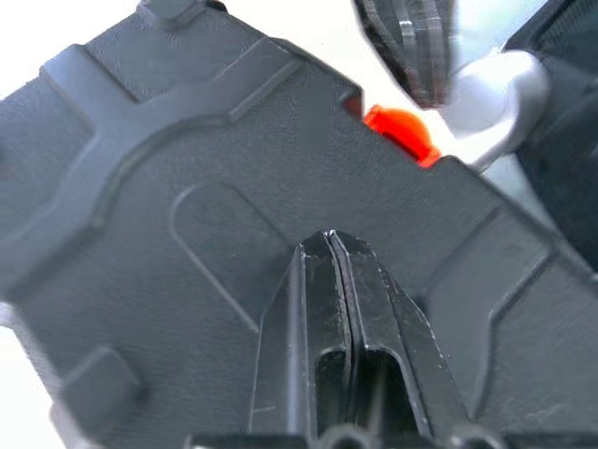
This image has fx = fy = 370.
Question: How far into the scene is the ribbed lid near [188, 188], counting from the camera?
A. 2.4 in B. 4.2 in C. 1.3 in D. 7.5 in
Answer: B

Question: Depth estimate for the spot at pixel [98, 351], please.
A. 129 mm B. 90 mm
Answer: B

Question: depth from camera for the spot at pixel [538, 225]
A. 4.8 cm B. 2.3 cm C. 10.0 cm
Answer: C

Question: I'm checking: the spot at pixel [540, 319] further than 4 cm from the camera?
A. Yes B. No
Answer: A

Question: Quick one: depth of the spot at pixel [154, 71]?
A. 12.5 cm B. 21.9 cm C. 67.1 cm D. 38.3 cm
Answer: A

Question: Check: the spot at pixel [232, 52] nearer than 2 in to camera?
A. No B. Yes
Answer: A

